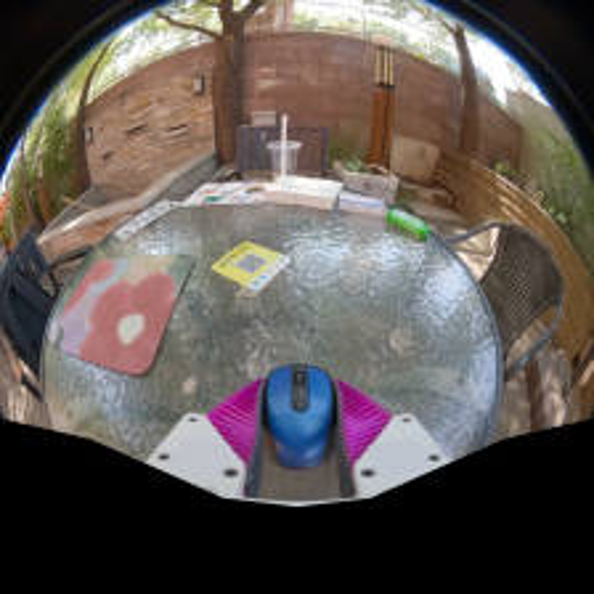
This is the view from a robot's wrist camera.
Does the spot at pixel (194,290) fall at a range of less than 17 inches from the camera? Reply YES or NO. YES
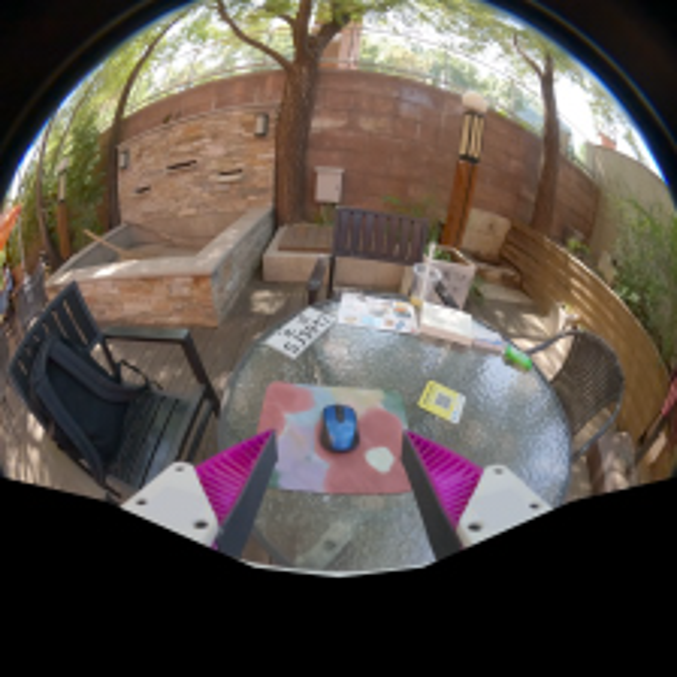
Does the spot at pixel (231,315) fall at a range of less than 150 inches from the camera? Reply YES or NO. YES
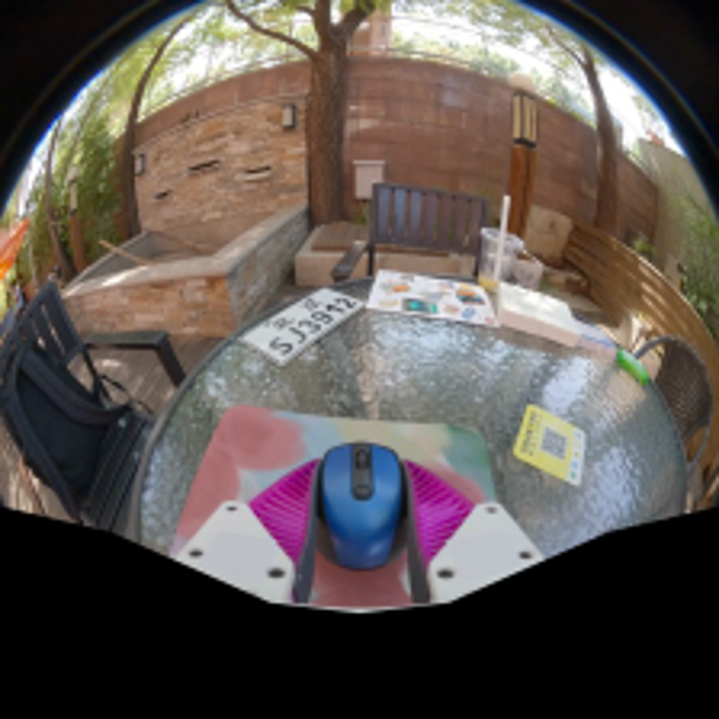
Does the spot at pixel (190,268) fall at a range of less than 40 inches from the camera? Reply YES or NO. NO
